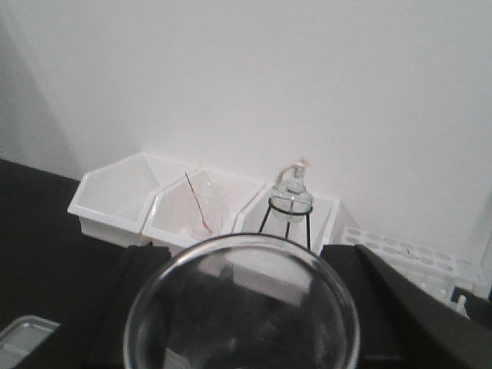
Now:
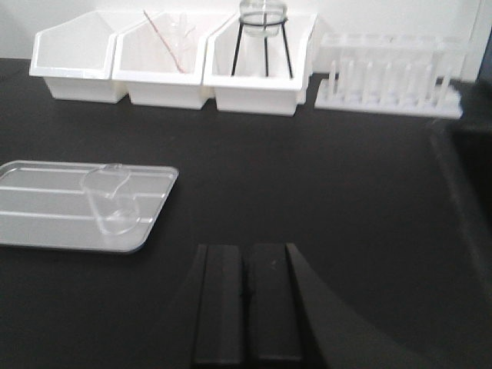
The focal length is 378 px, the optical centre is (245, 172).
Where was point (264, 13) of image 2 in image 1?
[292, 201]
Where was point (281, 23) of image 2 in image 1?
[306, 213]
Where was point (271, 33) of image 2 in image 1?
[296, 219]
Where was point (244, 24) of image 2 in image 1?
[272, 207]
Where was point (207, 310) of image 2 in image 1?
on the gripper
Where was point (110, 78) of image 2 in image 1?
[140, 233]
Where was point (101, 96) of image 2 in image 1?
[126, 243]
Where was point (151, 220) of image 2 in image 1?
out of view
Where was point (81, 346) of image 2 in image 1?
out of view
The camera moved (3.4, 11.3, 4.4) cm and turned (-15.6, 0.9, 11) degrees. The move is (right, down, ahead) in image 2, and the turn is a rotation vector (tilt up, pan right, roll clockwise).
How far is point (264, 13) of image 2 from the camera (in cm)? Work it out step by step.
Same point in image 1: (292, 201)
Lens distortion: small
Corrected for the turn = (292, 201) rotated by (15.6, -0.9, -11) degrees = (282, 89)
Parallax in y = 89 − 13 = 76 px
Pixels from centre = 89 − 172 = -83 px
Depth = (focal length × move down − pixels from centre × move ahead) ÷ parallax = (378 × 11.3 − (-83) × 4.4) ÷ 76 = (4271.4 − (-365.2)) ÷ 76 = 4636.6 ÷ 76 = 61.0 cm
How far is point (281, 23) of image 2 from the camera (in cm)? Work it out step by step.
Same point in image 1: (306, 213)
Lens distortion: small
Corrected for the turn = (306, 213) rotated by (15.6, -0.9, -11) degrees = (297, 98)
Parallax in y = 98 − 23 = 75 px
Pixels from centre = 98 − 172 = -74 px
Depth = (focal length × move down − pixels from centre × move ahead) ÷ parallax = (378 × 11.3 − (-74) × 4.4) ÷ 75 = (4271.4 − (-325.6)) ÷ 75 = 4597 ÷ 75 = 61.3 cm
